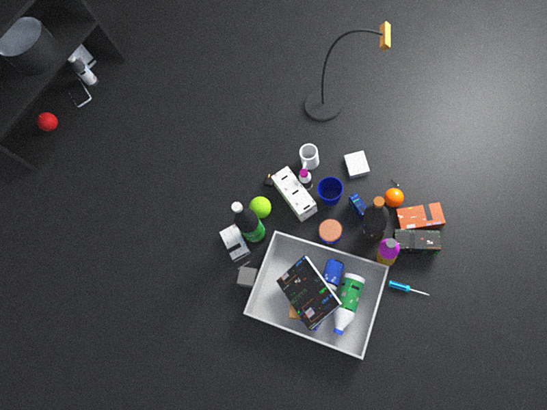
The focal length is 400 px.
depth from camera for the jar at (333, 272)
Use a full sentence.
The distance between the lens and the jar at (333, 272) is 1.3 m.
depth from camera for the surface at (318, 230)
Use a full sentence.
The distance between the lens and the surface at (318, 230) is 1.4 m.
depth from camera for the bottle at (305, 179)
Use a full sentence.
The distance between the lens and the bottle at (305, 179) is 1.4 m.
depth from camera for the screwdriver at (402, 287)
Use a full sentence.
The distance between the lens and the screwdriver at (402, 287) is 1.3 m.
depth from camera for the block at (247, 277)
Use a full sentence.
The distance between the lens and the block at (247, 277) is 1.4 m.
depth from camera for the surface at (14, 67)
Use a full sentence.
The distance between the lens and the surface at (14, 67) is 1.7 m.
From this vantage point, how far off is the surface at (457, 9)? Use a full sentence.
The image puts the surface at (457, 9) at a depth of 1.7 m.
